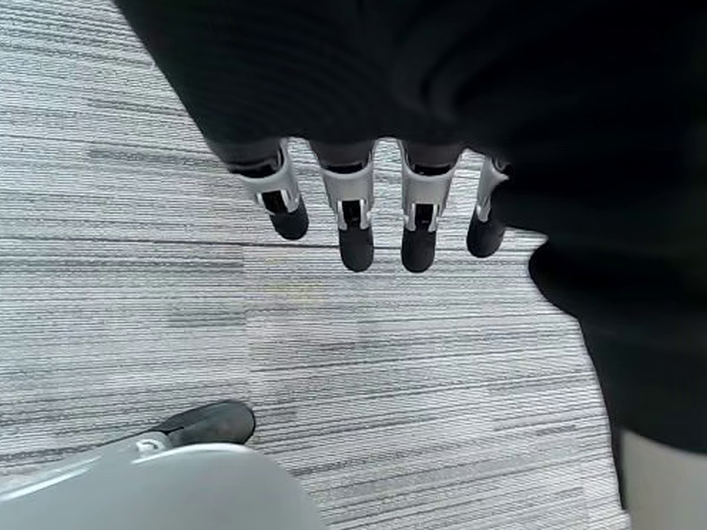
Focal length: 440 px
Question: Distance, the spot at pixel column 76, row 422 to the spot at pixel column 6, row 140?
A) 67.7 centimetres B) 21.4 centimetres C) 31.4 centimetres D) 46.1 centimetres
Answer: C

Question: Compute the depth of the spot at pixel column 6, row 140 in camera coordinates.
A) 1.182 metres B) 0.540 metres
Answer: B

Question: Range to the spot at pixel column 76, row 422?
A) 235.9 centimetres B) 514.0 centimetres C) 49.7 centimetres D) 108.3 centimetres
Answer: C

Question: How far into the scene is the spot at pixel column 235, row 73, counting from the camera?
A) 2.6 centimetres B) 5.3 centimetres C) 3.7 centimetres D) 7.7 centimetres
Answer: D

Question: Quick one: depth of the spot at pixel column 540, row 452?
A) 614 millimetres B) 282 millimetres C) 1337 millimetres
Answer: A

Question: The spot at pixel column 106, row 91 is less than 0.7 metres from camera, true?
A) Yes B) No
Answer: A

